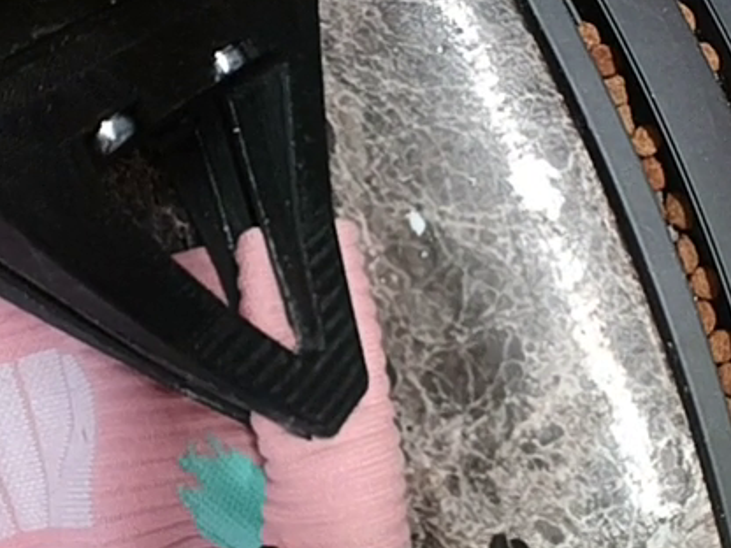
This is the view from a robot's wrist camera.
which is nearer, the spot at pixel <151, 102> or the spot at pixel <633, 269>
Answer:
The spot at pixel <151, 102>, I think.
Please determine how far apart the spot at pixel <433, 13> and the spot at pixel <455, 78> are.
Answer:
Close to 17 mm.
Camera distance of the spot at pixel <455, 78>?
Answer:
Maybe 129 mm.
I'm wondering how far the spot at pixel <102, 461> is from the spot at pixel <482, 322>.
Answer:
roughly 83 mm
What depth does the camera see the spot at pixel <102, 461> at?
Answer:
Depth: 108 mm.
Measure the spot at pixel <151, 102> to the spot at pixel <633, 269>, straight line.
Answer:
About 103 mm.
